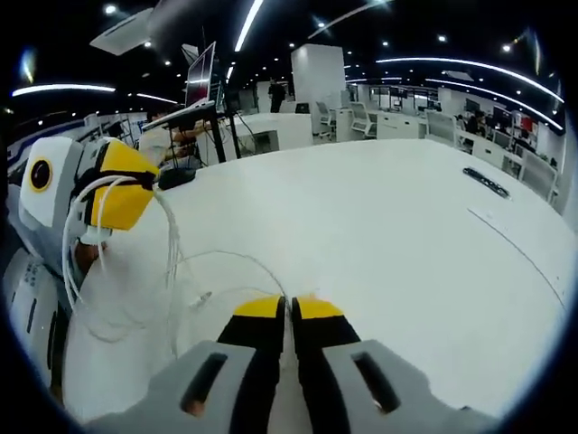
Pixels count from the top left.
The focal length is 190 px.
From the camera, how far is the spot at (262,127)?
188.0 centimetres
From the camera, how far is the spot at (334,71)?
361.5 centimetres
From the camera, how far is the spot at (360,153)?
52.3 centimetres
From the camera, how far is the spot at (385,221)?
24.9 centimetres
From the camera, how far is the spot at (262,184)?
38.6 centimetres
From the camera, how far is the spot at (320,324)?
8.2 centimetres
